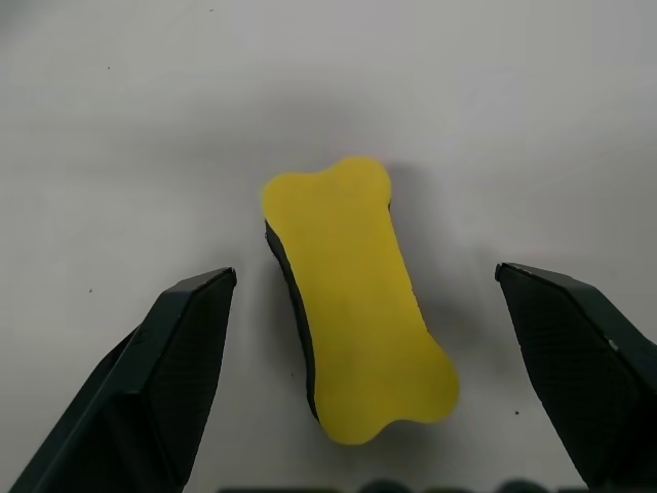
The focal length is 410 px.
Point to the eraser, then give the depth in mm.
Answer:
(354, 298), 97 mm

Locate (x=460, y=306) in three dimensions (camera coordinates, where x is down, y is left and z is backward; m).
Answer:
(0.017, -0.039, -0.116)

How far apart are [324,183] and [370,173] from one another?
1.3 cm

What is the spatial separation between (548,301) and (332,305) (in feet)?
0.151

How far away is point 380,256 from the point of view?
0.333 feet

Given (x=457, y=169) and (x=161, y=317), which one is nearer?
(x=161, y=317)

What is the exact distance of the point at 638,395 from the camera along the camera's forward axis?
5.9 centimetres

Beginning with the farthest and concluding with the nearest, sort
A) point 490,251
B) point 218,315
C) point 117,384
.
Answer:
point 490,251, point 218,315, point 117,384

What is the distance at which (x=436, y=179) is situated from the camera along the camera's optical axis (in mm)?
129

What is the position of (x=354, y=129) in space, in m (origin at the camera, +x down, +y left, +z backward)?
(-0.039, -0.011, -0.137)

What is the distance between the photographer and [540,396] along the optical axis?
8.4cm

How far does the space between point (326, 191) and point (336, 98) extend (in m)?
0.050

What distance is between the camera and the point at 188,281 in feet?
0.283

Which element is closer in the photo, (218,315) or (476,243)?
(218,315)

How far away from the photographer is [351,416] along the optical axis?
3.50 inches

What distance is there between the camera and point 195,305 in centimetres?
7.6

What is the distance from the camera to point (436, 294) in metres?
0.118
